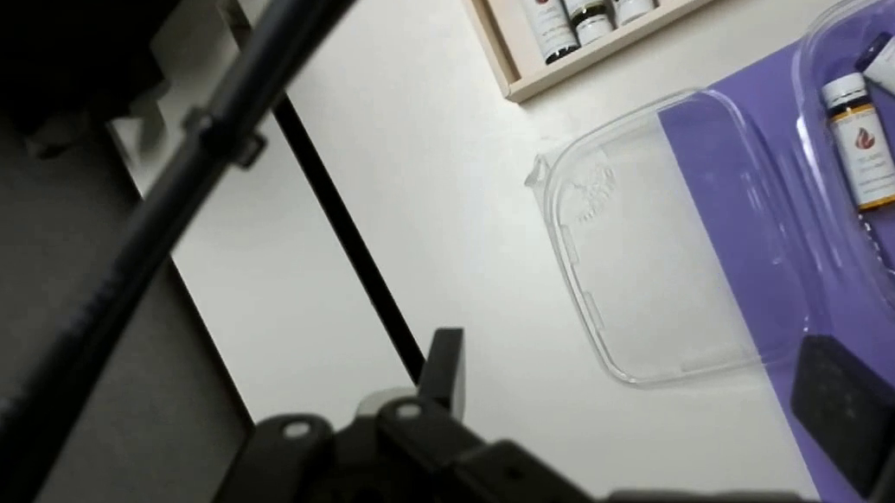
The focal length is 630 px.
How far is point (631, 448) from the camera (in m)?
0.44
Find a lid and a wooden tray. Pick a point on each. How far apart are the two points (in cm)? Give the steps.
Lid: at (668, 213), depth ≈ 41.5 cm
Wooden tray: at (525, 75), depth ≈ 42.7 cm
Difference across the image ≈ 13.3 cm
Depth difference = 42.7 − 41.5 = 1.2 cm
Straight-line distance = √(difference across the image² + depth difference²) = √(13.3² + 1.2²) = 13.4 cm
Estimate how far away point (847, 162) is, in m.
0.36
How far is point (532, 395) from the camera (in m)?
0.46
